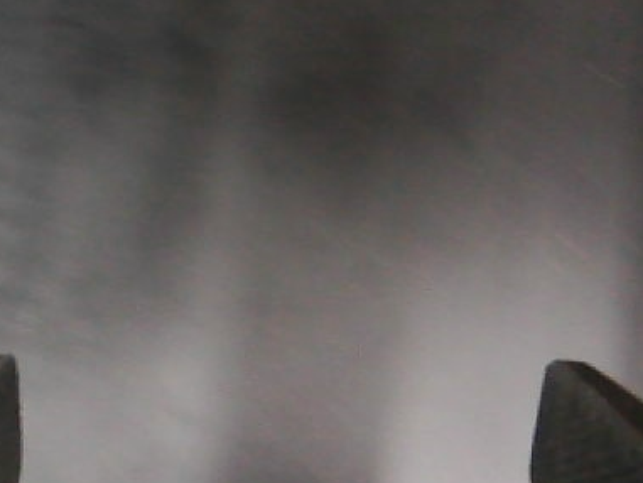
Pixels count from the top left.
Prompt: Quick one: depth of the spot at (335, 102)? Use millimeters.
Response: 370

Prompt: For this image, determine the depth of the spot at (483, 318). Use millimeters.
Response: 350

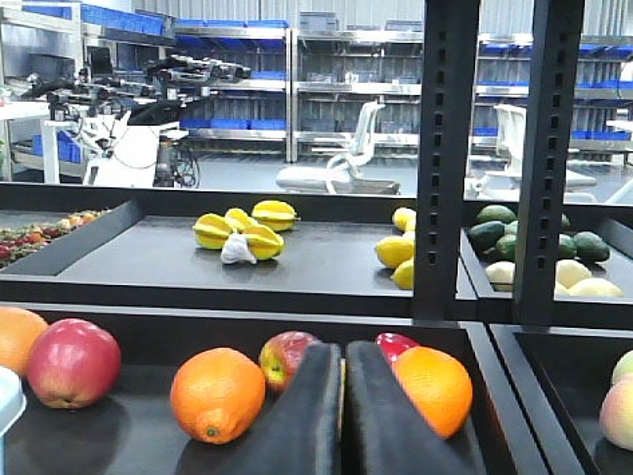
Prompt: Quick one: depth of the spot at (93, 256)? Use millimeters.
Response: 1295

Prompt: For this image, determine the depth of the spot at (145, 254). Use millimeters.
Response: 1299

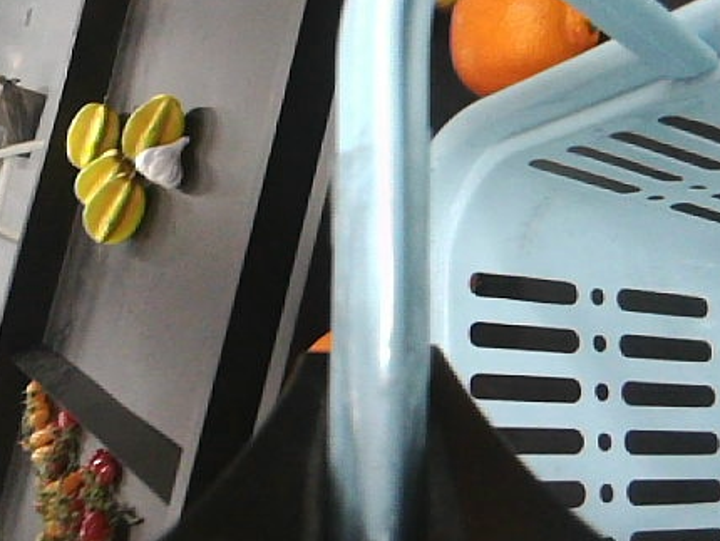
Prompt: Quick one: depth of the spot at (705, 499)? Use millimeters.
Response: 307

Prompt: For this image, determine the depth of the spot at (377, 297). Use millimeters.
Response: 95

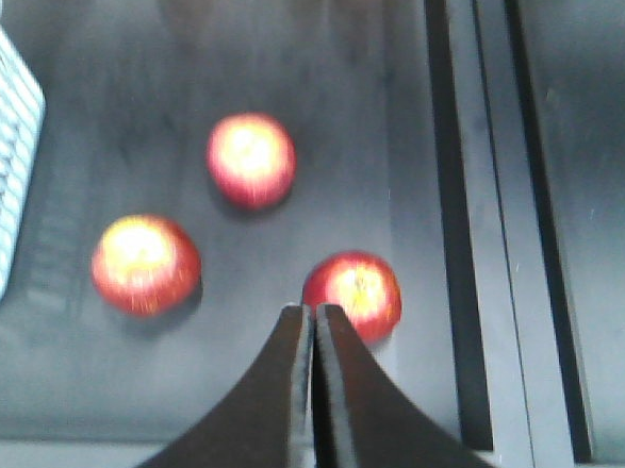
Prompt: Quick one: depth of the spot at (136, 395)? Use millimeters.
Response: 410

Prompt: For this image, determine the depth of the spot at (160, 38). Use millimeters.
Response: 532

